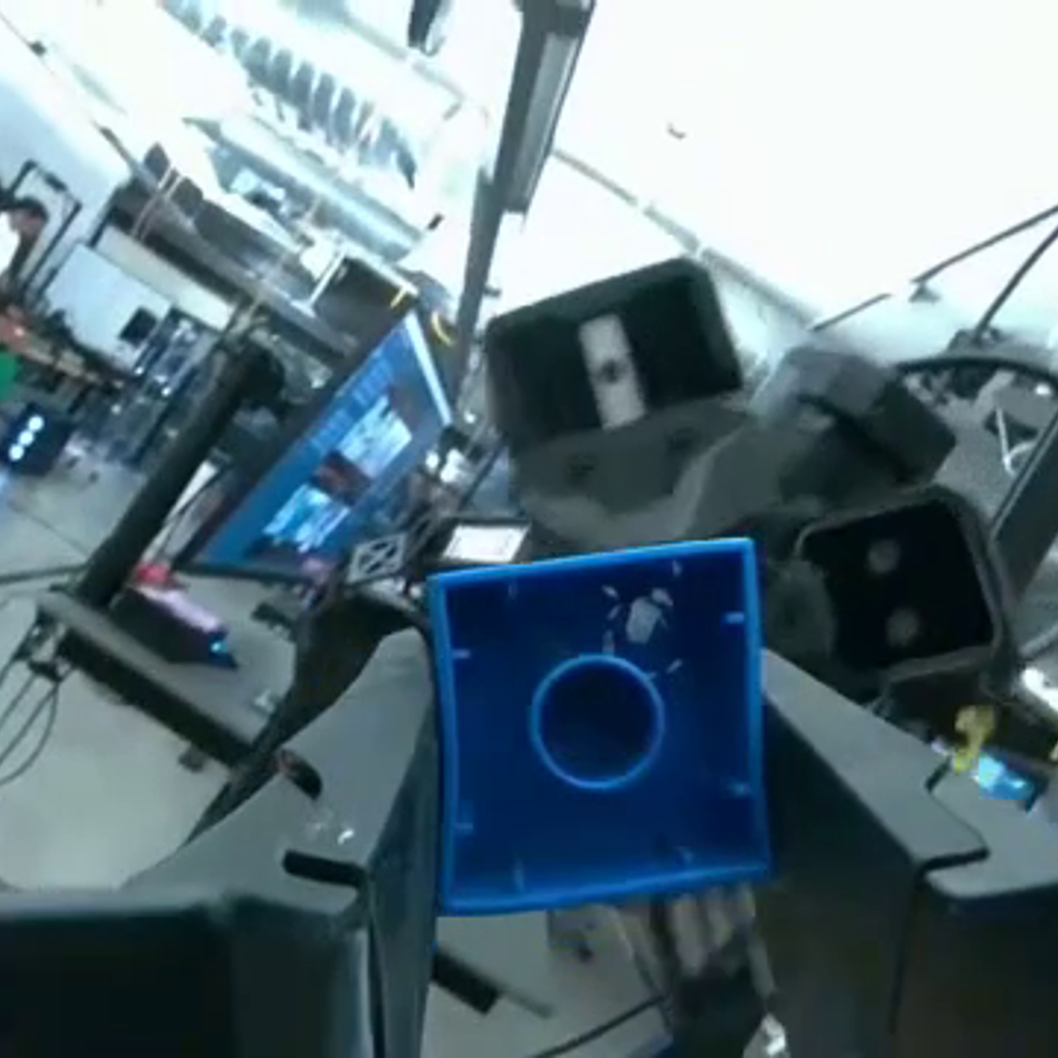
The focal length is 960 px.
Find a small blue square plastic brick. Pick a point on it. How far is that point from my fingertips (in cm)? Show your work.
Where the fingertips would meet: at (580, 705), depth ≈ 11.0 cm
Small blue square plastic brick: at (598, 645), depth ≈ 9.9 cm
Forward = object depth - fingertip depth = 9.9 - 11.0 = -1.1 cm
Right of the fingertips ≈ 0.1 cm
Down from the fingertips ≈ -0.8 cm
Straight-line distance = √(forward² + right² + down²) = √((-1.1)² + 0.1² + (-0.8)²) = 1.4 cm
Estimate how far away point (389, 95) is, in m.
4.13
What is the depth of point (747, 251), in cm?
397.2
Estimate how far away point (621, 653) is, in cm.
9.8
